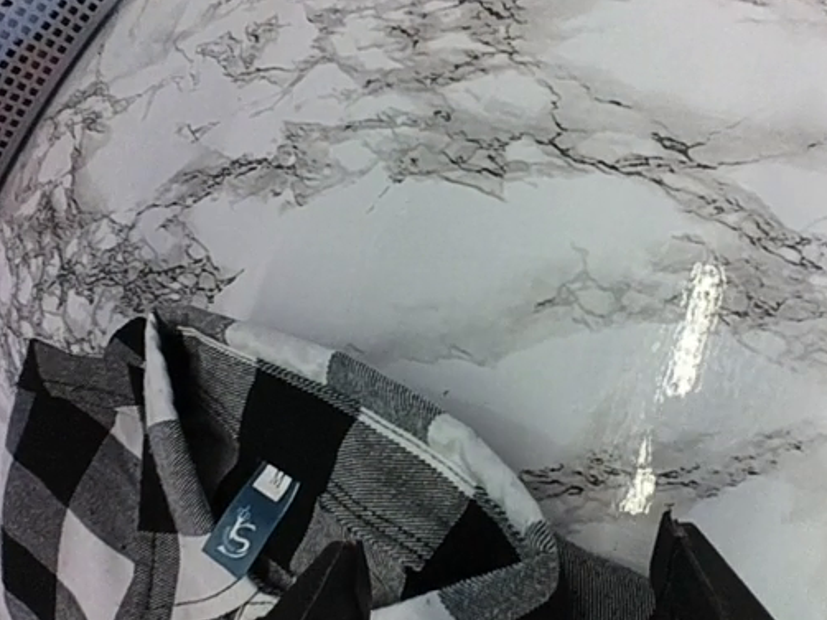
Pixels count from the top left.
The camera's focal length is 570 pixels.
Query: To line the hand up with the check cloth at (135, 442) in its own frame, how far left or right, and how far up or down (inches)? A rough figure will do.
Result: 5 inches to the left, 2 inches down.
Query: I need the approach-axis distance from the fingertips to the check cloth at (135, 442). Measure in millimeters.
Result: ~76 millimeters.
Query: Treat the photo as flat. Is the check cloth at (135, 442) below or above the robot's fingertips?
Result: Above.
